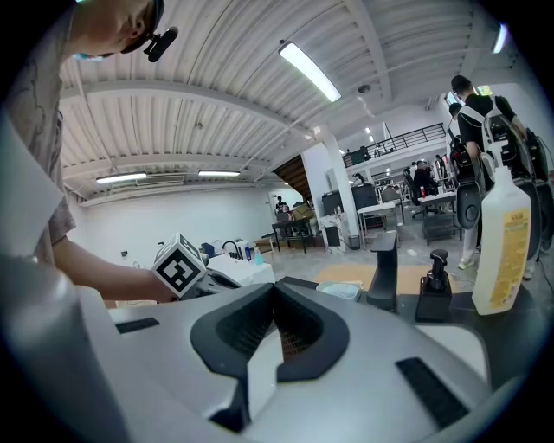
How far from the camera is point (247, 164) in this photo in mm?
3595

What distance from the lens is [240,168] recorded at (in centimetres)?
372.4

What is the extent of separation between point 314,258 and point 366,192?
6.193 ft

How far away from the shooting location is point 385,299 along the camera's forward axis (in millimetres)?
141

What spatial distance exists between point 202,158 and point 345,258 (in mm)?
3892

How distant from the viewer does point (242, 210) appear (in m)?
4.799

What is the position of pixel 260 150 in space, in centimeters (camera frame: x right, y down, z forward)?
(-43.1, -168.8, 298.4)

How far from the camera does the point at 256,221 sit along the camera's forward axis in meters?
5.092

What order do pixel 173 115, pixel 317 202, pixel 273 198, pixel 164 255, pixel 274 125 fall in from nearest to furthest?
pixel 164 255, pixel 173 115, pixel 274 125, pixel 317 202, pixel 273 198

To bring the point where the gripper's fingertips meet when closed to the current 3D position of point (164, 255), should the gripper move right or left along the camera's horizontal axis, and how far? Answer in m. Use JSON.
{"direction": "left", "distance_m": 0.163}

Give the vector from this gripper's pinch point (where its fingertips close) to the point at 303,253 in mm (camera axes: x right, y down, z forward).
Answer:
(649, 789, 3053)

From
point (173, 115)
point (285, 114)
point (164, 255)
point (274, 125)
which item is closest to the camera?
point (164, 255)

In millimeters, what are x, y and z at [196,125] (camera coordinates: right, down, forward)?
(-1433, -1663, 1802)

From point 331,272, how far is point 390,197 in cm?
245.3

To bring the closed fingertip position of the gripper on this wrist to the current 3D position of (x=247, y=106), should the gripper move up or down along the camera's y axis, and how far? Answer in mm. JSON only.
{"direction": "up", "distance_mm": 1789}

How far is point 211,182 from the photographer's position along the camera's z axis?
4.264 meters

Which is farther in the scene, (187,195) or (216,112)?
(187,195)

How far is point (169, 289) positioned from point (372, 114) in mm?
3543

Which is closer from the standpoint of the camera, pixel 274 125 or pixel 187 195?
pixel 274 125

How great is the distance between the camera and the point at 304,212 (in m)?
3.595

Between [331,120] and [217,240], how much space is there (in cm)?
472.0

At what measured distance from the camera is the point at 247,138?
106.62 inches

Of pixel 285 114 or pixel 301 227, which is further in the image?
pixel 301 227

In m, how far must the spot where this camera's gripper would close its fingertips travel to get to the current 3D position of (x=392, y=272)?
0.247

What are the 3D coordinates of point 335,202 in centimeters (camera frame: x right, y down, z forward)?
(142.4, -40.7, 304.7)

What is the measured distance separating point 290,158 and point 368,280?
3665 mm

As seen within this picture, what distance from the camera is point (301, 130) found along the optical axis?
2564 millimetres
